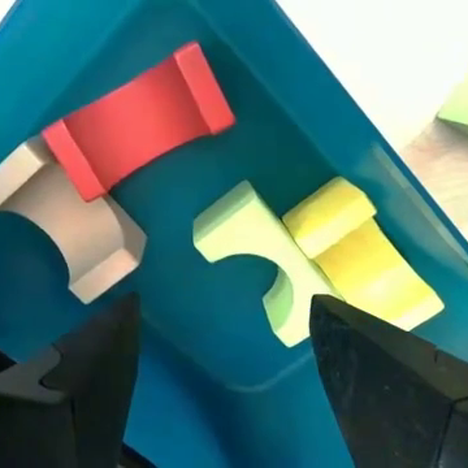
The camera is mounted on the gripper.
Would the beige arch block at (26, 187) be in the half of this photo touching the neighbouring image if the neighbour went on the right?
No
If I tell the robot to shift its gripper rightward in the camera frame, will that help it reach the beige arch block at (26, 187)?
No
